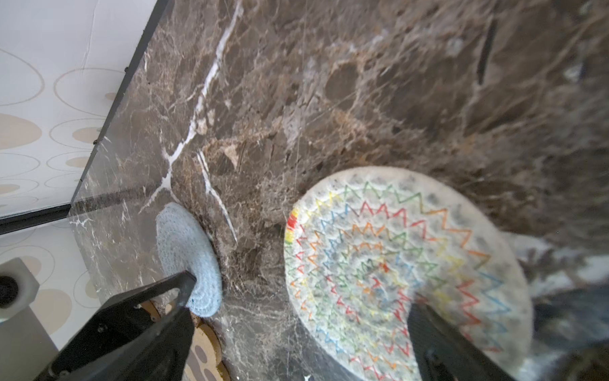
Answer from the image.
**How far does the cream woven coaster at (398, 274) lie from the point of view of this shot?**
0.095 m

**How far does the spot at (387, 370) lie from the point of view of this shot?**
0.109 m

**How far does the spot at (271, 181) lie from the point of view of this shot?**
0.136 m

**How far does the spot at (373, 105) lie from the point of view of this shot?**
0.093 m

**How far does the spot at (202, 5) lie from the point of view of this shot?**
0.134 m

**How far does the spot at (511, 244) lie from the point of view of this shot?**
0.079 m

